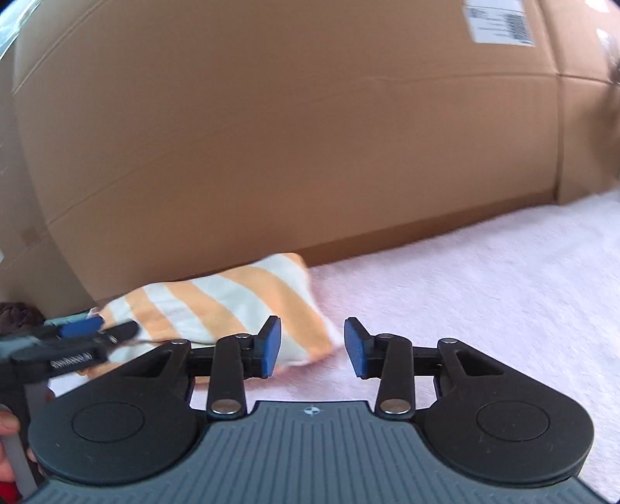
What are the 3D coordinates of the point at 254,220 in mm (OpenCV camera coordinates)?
(-63, -36, 305)

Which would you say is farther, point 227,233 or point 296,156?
point 227,233

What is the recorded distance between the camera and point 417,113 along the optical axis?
0.241m

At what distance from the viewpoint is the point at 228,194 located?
0.288 metres

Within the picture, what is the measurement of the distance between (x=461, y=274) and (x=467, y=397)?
0.688ft

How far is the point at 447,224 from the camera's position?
1.018 feet

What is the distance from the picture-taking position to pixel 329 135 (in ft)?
0.841

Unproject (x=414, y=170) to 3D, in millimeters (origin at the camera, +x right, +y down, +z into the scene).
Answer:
(104, -86, 275)

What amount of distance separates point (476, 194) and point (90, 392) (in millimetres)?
355

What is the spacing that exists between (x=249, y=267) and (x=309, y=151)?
0.127 meters

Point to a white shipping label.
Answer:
(500, 21)

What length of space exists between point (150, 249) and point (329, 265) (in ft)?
0.730

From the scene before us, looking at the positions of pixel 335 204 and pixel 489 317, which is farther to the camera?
pixel 335 204

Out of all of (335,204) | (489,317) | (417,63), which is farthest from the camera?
(335,204)

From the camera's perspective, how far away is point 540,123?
0.233m

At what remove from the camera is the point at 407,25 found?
196 mm

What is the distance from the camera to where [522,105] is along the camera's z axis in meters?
0.225

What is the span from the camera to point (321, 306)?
0.264m
